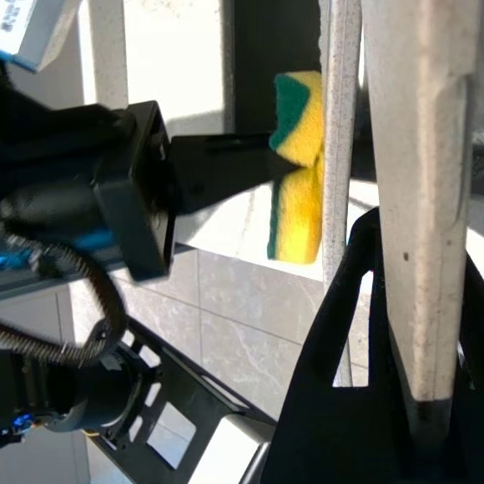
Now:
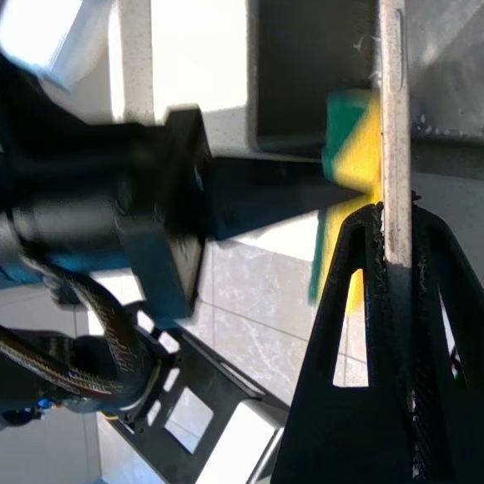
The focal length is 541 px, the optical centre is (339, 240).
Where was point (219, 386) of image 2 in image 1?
[201, 401]
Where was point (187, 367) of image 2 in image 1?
[168, 382]
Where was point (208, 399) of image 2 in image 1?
[190, 414]
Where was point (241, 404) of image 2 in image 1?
[224, 419]
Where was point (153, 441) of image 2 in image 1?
[136, 458]
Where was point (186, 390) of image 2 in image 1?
[168, 405]
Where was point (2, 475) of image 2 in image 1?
out of view
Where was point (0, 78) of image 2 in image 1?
moved
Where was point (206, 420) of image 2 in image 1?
[189, 436]
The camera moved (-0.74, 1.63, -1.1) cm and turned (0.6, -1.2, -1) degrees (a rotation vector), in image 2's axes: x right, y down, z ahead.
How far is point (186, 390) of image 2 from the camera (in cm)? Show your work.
Match in image 1: (168, 405)
Lens distortion: small
Without the rotation = (168, 405) rotated by (-0.6, 1.2, 1) degrees = (177, 407)
Parallax in y = 407 - 390 = 17 px
Pixels from centre = 407 - 240 = 167 px
Depth = (focal length * move down - pixels from centre * move ahead) / parallax = (541 * 1.63 - 167 * (-1.1)) / 17 = (881.83 - (-183.7)) / 17 = 1065.53 / 17 = 62.7 cm
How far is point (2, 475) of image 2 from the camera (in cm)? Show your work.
Match in image 1: out of view, so can't triangulate
Depth ≈ 248.7 cm
